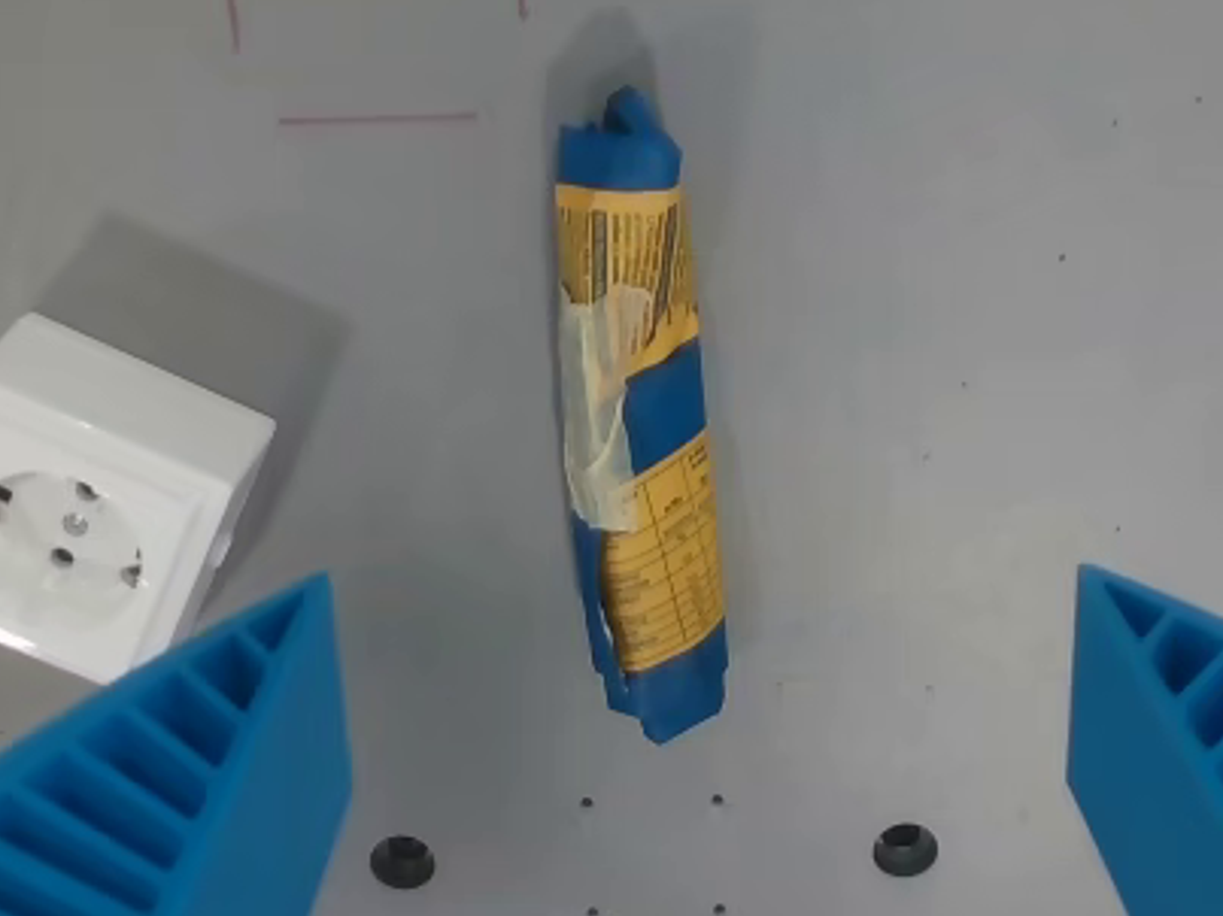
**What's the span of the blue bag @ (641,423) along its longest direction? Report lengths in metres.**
About 0.155 m.

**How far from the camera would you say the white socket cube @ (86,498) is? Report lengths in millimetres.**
I'd estimate 430 mm.

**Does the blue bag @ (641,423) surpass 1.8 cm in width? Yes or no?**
yes

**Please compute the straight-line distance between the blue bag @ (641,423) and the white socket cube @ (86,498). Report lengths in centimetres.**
Approximately 13.1 cm.

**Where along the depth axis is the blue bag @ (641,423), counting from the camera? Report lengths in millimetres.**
Depth: 429 mm.

